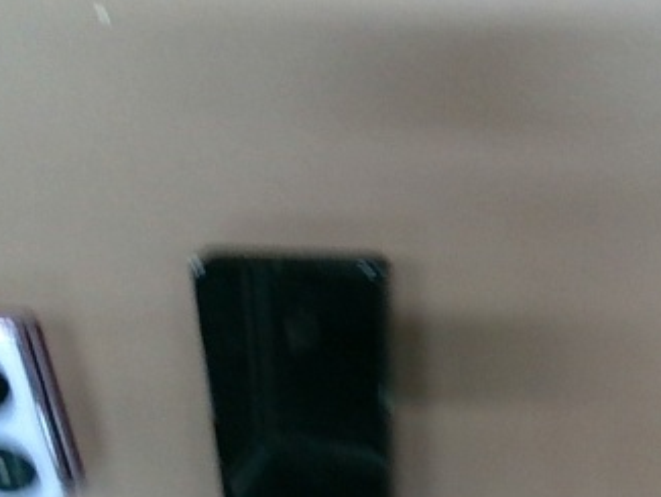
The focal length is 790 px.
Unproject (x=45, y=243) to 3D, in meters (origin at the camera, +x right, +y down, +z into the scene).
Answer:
(-0.105, -0.001, 0.310)

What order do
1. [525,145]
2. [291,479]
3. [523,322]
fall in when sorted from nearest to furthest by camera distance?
[525,145]
[523,322]
[291,479]

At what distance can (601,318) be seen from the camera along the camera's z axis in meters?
0.271

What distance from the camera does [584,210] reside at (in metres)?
0.260

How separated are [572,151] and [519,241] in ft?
0.115

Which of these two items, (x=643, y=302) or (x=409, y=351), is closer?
(x=643, y=302)

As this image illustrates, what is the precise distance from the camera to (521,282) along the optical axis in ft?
0.896

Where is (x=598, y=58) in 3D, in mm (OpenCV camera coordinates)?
(83, -59, 243)

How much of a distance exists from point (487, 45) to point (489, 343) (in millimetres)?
104

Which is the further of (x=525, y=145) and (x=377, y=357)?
(x=377, y=357)

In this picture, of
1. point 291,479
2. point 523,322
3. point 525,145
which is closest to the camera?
point 525,145

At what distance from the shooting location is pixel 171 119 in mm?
281

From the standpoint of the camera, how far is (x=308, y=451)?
0.992 ft

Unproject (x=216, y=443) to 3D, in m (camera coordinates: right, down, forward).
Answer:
(-0.044, 0.076, 0.311)

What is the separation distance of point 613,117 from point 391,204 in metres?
0.079

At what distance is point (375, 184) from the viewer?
0.897ft

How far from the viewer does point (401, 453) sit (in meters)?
0.308

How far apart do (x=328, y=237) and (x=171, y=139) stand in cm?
6.2

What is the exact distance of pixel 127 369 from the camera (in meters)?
0.323

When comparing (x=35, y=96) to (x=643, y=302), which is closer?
(x=643, y=302)

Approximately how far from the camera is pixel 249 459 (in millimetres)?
311

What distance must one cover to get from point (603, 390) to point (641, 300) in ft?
0.126

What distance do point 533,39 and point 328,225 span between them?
0.303 ft
